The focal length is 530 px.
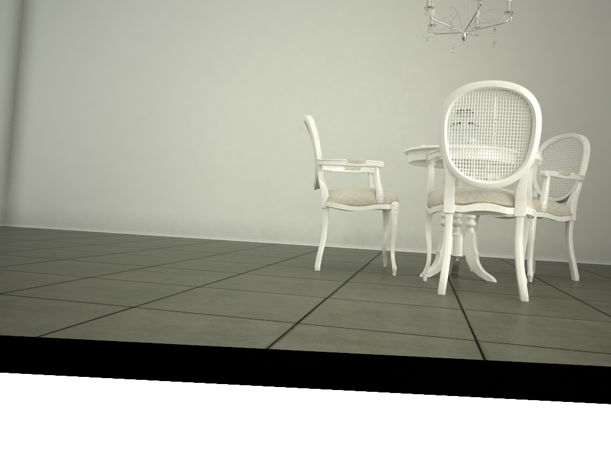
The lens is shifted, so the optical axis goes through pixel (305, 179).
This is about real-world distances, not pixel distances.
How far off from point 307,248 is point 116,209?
2.68 meters

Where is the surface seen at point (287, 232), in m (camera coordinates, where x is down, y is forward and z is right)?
(0.62, 6.11, -0.21)

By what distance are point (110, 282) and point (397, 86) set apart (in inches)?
168

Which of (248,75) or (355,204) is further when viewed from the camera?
(248,75)

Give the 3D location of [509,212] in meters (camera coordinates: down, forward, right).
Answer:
(0.16, 2.62, 1.01)

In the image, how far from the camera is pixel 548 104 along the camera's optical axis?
18.3 feet

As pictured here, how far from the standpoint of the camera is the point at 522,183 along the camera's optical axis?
102 inches

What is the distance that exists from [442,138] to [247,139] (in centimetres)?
390

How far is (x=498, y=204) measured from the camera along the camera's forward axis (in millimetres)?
2639

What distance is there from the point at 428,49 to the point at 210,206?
3.12m

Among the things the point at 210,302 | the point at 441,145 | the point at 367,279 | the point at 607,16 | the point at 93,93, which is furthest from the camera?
the point at 93,93

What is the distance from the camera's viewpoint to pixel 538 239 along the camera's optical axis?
5.52 meters

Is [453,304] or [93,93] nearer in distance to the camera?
[453,304]

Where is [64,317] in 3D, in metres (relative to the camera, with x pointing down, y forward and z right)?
(0.45, 1.70, -0.78)

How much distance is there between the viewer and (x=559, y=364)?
181 cm

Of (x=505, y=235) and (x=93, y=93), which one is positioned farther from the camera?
(x=93, y=93)

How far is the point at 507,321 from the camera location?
2.01m

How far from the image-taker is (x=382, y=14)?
6.05 meters

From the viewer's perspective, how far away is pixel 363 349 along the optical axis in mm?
1492

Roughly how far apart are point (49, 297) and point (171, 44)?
5.08 meters

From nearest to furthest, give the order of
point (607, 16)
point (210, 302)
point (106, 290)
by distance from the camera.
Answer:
1. point (210, 302)
2. point (106, 290)
3. point (607, 16)

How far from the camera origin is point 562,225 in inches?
216

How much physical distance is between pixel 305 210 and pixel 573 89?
124 inches
